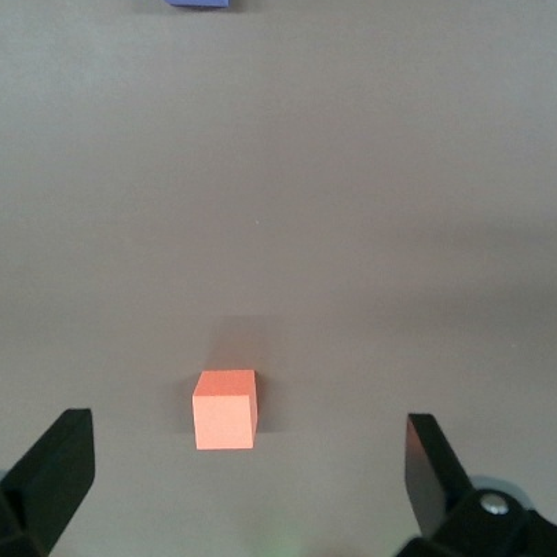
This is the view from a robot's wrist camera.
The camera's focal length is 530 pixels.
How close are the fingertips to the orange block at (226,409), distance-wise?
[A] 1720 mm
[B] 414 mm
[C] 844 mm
[B]

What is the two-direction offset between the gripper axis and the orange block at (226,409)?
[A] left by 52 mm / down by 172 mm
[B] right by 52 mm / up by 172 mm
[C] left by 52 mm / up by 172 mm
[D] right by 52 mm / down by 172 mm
[A]

